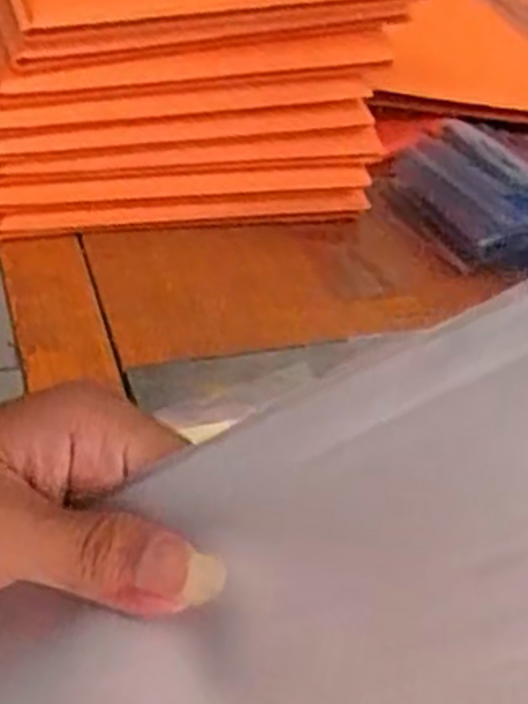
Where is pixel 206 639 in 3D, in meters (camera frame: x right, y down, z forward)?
(-0.016, 0.077, 0.253)

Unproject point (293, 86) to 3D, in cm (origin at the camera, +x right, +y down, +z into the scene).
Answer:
(1.8, -16.0, 56.5)

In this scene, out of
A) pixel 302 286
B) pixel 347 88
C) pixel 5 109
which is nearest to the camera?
pixel 5 109

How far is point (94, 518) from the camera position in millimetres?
264

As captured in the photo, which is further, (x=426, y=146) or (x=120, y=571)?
(x=426, y=146)

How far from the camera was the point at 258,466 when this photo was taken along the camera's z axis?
25.1cm

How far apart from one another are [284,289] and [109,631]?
1.277ft

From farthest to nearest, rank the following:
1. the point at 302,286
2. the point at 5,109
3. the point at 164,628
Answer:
the point at 302,286
the point at 5,109
the point at 164,628

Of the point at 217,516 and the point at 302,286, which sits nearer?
the point at 217,516

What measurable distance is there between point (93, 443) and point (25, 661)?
0.072 meters

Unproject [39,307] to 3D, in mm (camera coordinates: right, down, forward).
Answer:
(-132, -26, 542)

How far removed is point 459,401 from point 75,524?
11.1 cm

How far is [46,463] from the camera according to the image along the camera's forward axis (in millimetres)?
273

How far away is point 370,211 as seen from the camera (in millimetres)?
636

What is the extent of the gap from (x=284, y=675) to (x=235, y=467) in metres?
0.054

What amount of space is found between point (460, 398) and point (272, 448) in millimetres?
51

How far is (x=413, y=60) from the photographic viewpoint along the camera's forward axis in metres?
0.686

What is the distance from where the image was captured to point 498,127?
710 millimetres

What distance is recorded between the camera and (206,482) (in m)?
0.257

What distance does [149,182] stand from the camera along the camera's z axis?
1.885 feet

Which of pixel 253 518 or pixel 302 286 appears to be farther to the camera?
pixel 302 286

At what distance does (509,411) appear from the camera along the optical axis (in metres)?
0.223

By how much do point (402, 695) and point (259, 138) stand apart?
1.338 feet
